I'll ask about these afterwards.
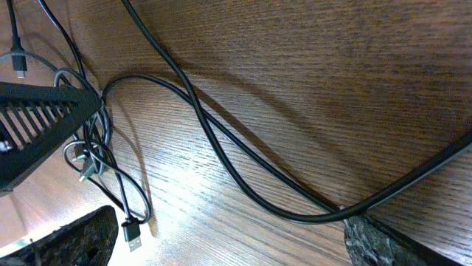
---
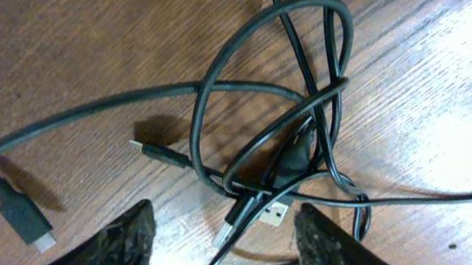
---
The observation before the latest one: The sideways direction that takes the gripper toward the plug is left.
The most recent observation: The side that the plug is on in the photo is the left.
